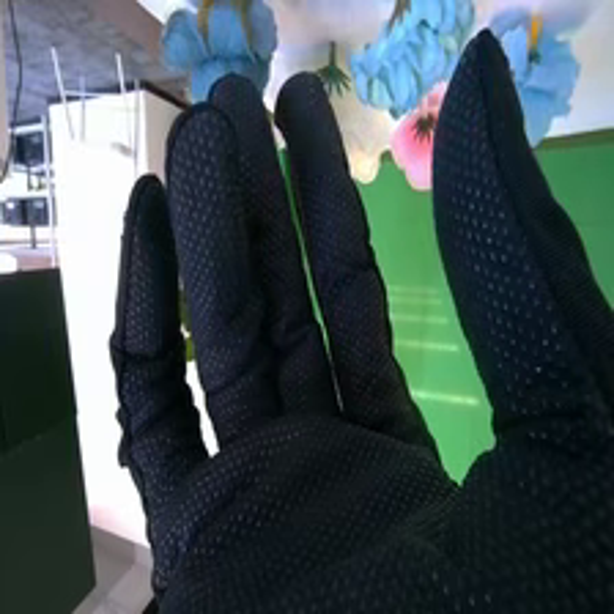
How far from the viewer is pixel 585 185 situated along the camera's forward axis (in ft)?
2.084

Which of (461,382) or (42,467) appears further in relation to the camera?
(461,382)

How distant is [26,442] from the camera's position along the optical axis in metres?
0.475

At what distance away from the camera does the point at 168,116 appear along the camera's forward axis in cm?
309.3

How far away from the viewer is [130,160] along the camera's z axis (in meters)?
2.903

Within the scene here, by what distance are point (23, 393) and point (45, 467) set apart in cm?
7.6

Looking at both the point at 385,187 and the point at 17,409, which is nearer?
the point at 17,409

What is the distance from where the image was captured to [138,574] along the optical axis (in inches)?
126.33

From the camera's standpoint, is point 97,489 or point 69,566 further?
point 97,489

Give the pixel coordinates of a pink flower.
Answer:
(415, 138)

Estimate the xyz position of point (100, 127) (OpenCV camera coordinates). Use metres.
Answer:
(-1.945, -0.924, 2.845)

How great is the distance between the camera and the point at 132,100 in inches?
110.32

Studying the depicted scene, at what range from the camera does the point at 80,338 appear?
3.164 metres

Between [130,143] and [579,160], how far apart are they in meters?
3.199

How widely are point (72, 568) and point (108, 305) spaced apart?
3005mm

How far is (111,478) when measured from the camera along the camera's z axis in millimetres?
3237

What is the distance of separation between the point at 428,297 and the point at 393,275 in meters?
0.091

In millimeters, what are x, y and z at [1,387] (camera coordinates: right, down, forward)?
(-453, 69, 452)
